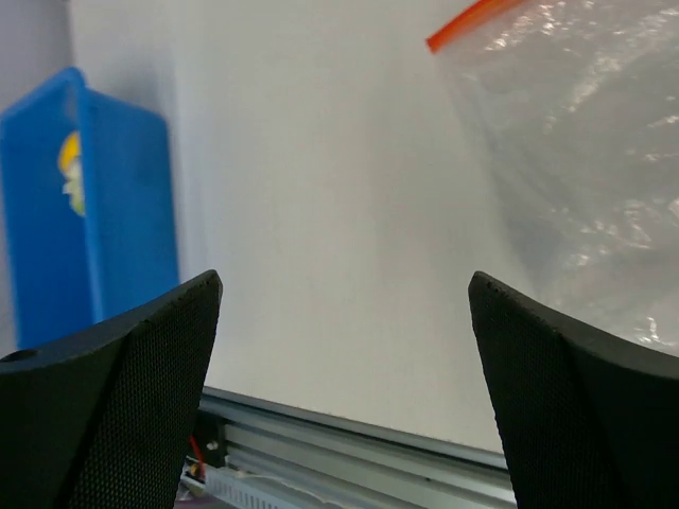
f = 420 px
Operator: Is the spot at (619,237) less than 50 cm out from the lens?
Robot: yes
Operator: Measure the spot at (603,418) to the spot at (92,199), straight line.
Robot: 53.0 cm or so.
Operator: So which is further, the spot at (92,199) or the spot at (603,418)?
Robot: The spot at (92,199) is the more distant one.
